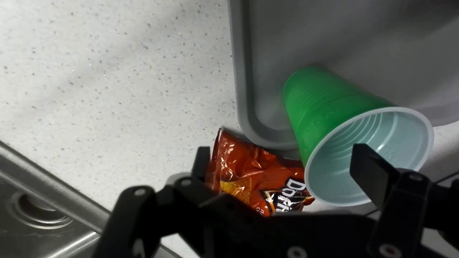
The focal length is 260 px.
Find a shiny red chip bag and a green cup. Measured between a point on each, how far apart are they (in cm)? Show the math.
Shiny red chip bag: at (251, 174), depth ≈ 28.8 cm
Green cup: at (340, 116), depth ≈ 17.1 cm
Difference in the image plane ≈ 7.7 cm
Depth difference = 28.8 - 17.1 = 11.7 cm
Distance = √(difference in the image plane² + depth difference²) = √(7.7² + 11.7²) = 14.0 cm
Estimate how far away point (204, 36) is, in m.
0.242
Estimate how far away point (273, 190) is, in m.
0.302
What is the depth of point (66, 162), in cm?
29.8
